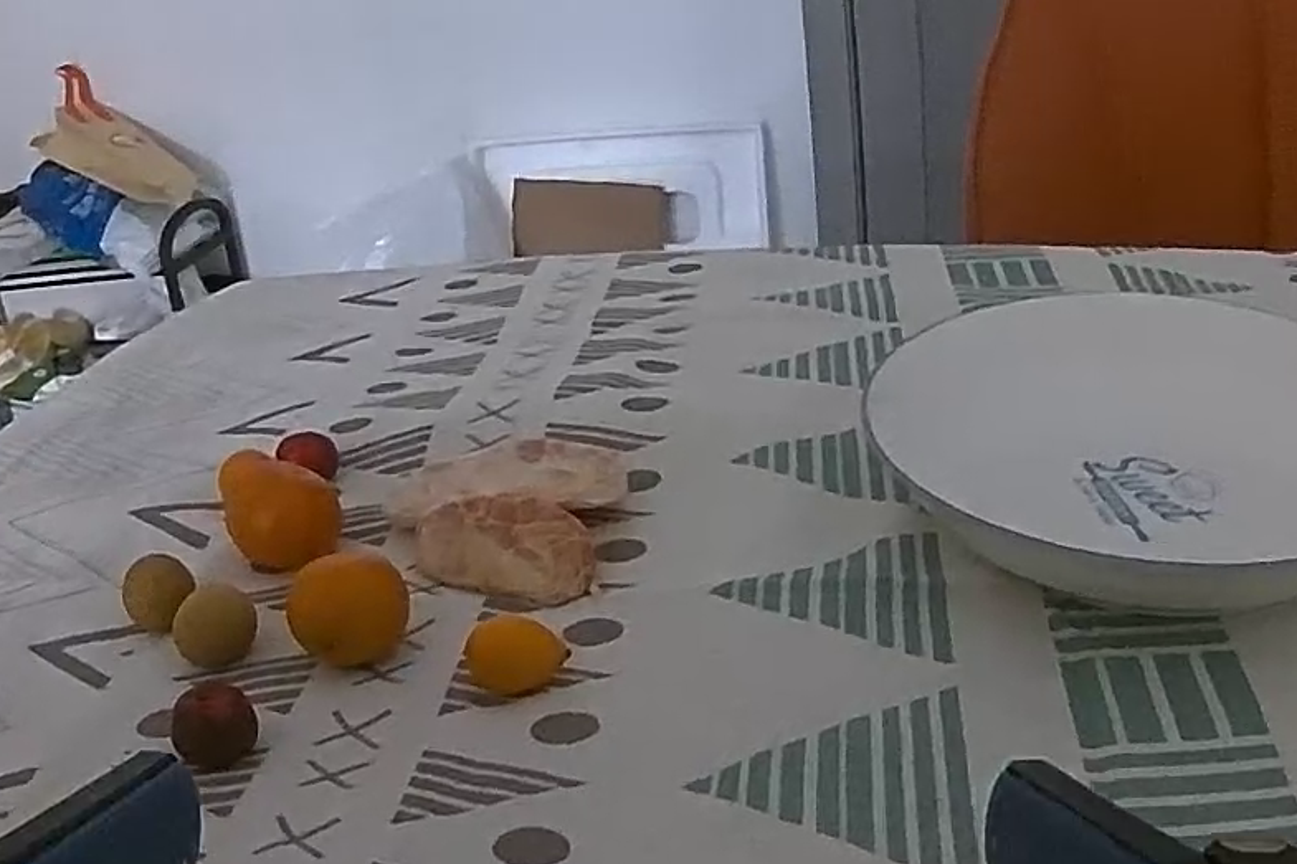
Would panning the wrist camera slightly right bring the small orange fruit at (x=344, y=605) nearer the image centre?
No
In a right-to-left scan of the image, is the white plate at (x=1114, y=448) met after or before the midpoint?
Before
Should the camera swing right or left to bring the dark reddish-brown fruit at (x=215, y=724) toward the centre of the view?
Left
